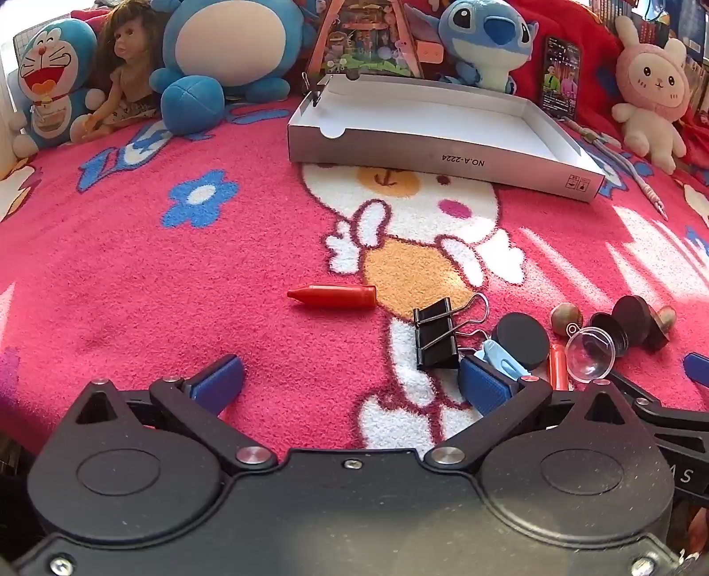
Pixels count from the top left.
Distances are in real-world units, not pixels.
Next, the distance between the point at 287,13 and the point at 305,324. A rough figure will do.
16 inches
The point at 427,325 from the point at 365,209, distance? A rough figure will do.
4 inches
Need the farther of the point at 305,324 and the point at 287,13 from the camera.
the point at 287,13
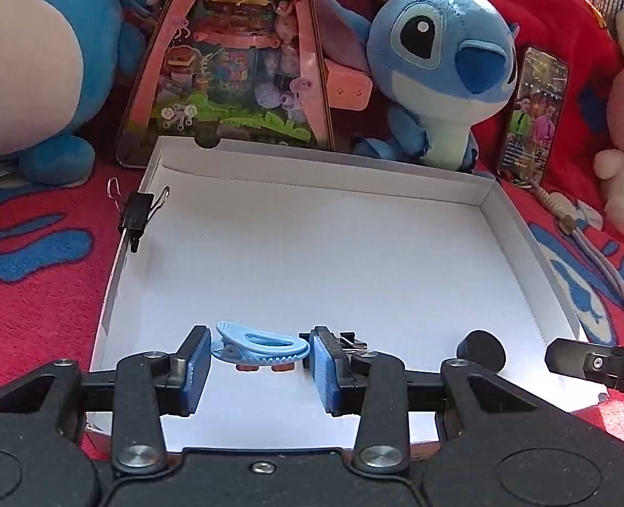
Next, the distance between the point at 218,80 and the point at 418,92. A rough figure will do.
6 inches
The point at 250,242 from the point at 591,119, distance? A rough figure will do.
20 inches
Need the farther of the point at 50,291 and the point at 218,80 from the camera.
the point at 218,80
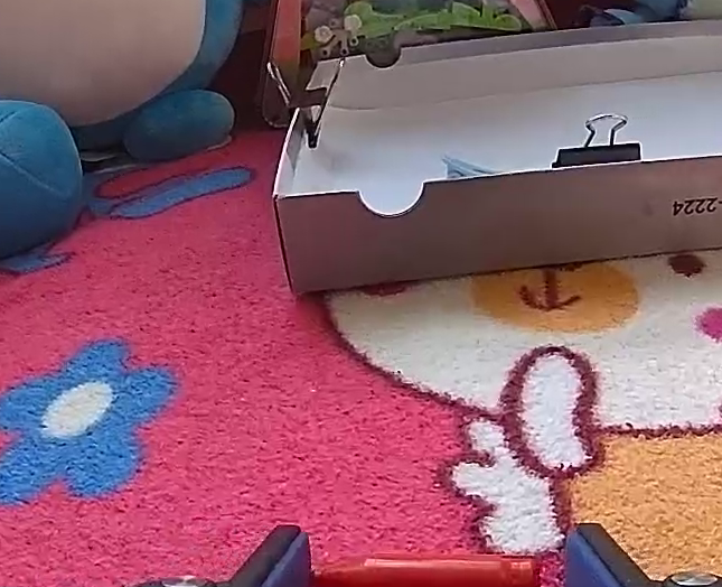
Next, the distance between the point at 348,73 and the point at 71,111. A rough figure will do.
6 inches
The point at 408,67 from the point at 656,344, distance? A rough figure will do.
11 inches
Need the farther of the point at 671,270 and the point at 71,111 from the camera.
the point at 71,111
